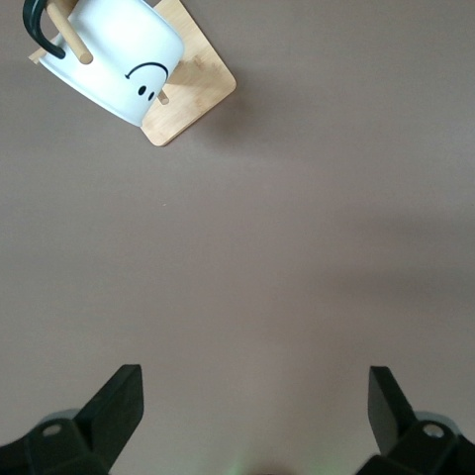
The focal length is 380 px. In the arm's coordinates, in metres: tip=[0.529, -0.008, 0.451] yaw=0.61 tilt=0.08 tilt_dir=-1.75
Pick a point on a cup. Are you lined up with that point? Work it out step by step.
Cup: pixel (135, 47)
Going straight down, the gripper lands at: (291, 238)
Offset right in the image ≈ -0.114 m
Offset up in the image ≈ 0.198 m
Image right, in the arm's axes = (cos(yaw), sin(yaw)) = (cos(0.61), sin(0.61)) = (0.820, 0.573)
Image up, in the arm's axes = (-sin(yaw), cos(yaw)) = (-0.573, 0.820)
Move = offset right × image right + offset up × image up = -0.114 × (0.820, 0.573) + 0.198 × (-0.573, 0.820) = (-0.207, 0.097) m
Target = tip + move = (0.529, -0.008) + (-0.207, 0.097) = (0.322, 0.089) m
Length of the move = √((-0.207)² + 0.097²) = 0.229 m
Lined up (within 0.02 m)? 0.229 ≥ 0.02, so no
